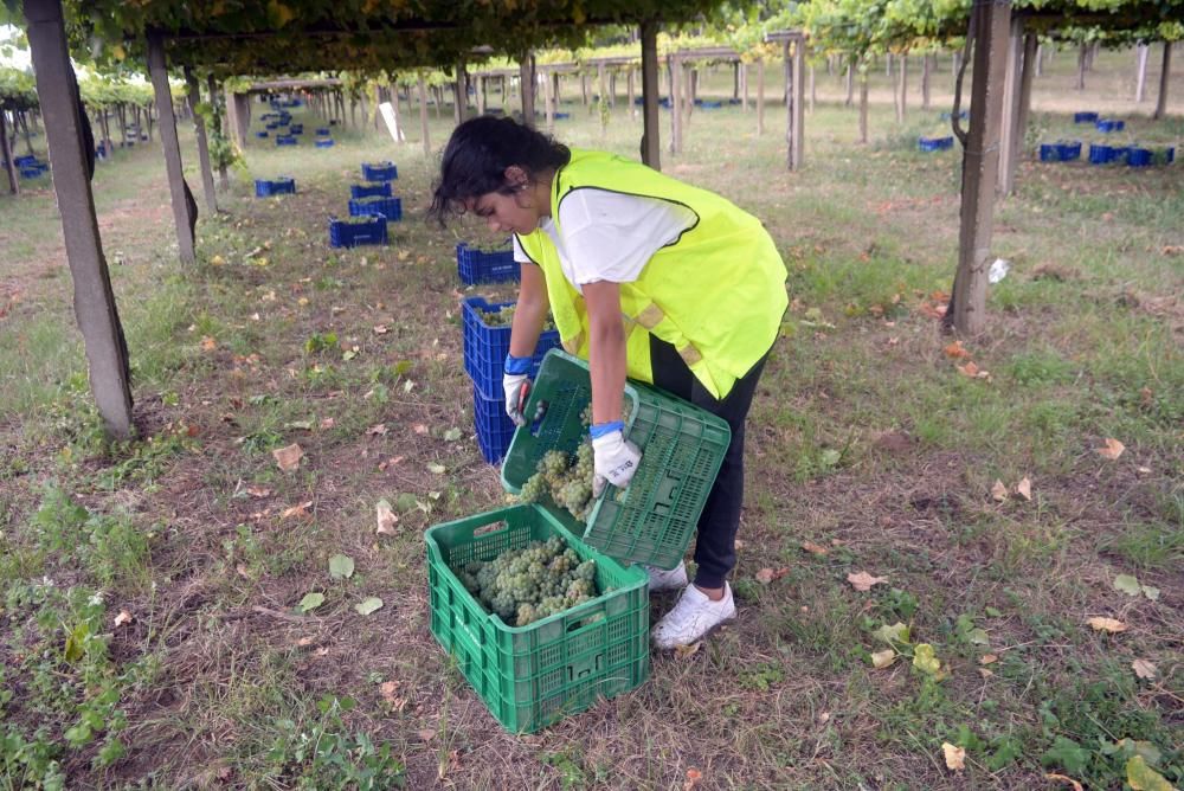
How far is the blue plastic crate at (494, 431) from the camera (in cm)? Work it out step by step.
Edges: (474, 386), (497, 465)
Actual span ≈ 40.4 cm
Apparent span = √((497 − 474)² + (465 − 386)²) = 82 px
Focal length ≈ 840 px
Depth = focal length × actual span / apparent span = 840 × 40.4 / 82 = 413.9 cm
